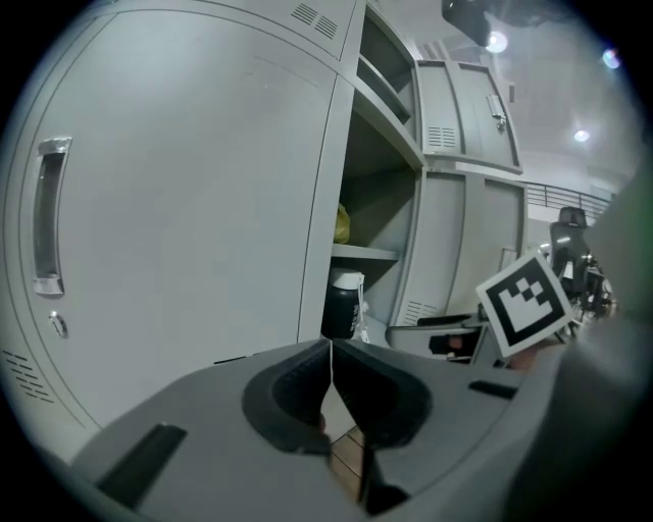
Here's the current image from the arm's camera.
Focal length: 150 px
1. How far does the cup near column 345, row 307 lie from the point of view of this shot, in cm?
30.2 cm
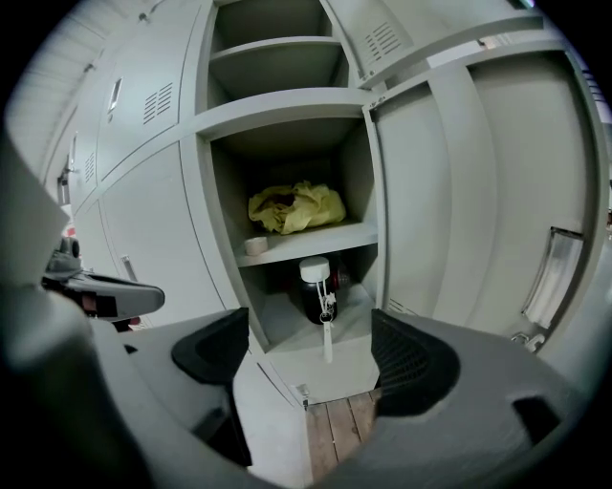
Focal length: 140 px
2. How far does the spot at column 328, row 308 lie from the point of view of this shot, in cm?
29.3 cm
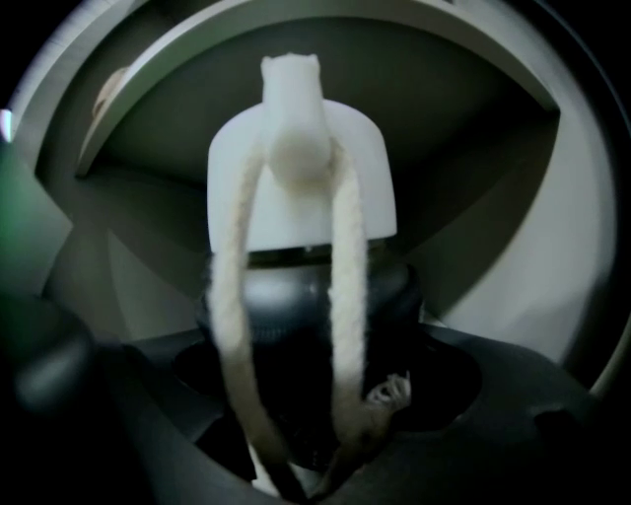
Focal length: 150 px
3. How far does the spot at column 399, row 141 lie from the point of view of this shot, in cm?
11.9 cm
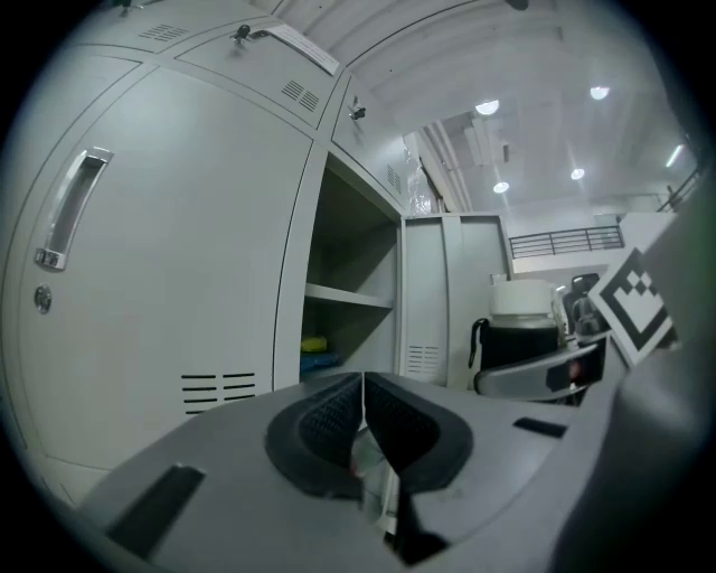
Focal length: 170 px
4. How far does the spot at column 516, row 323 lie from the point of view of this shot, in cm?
13.1 cm
